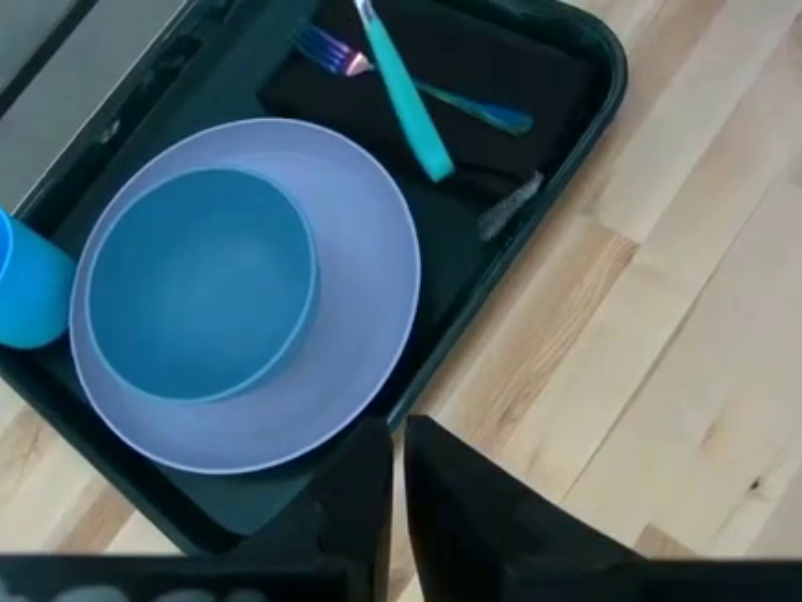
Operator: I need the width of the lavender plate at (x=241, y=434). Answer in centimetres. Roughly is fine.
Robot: 25 centimeters
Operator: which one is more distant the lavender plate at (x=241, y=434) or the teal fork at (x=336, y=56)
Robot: the teal fork
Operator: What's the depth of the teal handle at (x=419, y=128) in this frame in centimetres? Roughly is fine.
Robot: 42 centimeters
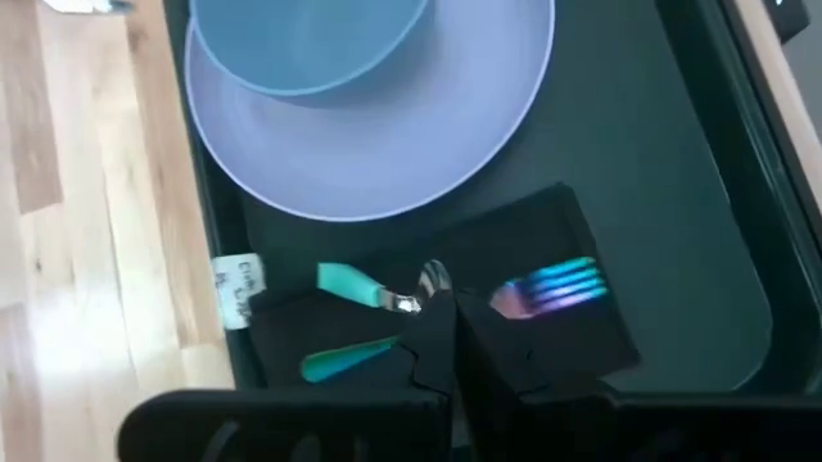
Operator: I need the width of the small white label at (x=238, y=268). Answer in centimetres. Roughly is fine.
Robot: 3 centimeters
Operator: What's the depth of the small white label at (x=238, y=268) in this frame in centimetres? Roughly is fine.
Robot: 29 centimeters
